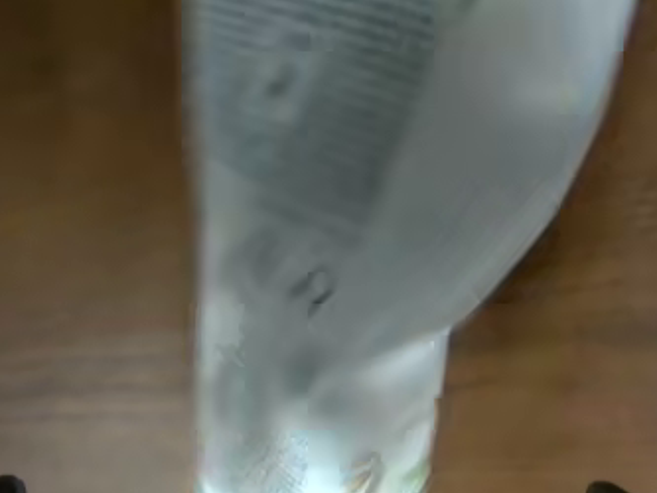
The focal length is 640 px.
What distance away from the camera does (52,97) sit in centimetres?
16.0

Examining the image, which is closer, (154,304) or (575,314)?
(575,314)

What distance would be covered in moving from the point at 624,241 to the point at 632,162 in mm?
14

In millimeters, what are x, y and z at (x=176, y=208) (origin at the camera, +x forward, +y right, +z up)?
(156, -37, 9)

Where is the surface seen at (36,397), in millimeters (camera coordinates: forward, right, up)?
(212, -100, -52)

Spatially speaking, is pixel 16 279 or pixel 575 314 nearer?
pixel 575 314

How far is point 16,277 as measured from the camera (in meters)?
0.192

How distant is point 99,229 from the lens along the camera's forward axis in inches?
6.70

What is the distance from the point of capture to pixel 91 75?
0.500 feet

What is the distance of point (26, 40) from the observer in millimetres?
157

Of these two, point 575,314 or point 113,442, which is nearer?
point 575,314

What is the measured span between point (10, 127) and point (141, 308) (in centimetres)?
6.0

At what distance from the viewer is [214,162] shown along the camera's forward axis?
0.450 ft

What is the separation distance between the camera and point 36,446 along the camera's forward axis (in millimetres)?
224

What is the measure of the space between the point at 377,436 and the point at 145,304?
0.073m

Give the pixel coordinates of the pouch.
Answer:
[365,182]

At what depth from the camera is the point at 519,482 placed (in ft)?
0.469

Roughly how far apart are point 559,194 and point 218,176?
0.069 metres
